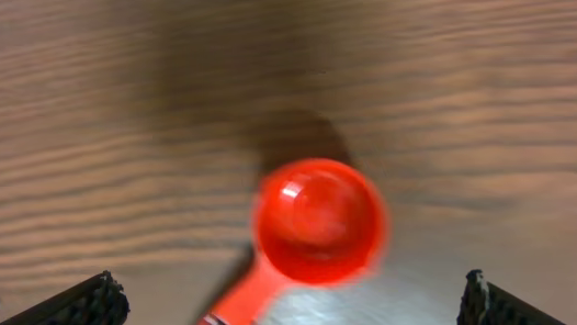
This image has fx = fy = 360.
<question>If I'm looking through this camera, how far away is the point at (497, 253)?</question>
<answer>20.2 cm</answer>
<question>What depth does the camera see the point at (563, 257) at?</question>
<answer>20.1 cm</answer>
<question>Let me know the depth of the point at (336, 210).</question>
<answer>20.1 cm</answer>
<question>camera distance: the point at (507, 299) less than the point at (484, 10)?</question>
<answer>yes</answer>
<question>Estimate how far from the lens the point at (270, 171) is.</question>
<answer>20.6 cm</answer>
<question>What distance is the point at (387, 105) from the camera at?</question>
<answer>20.2 cm</answer>
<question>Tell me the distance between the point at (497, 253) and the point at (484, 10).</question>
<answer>13.9 cm</answer>
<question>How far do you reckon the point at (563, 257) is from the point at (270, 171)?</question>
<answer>17.8 cm</answer>
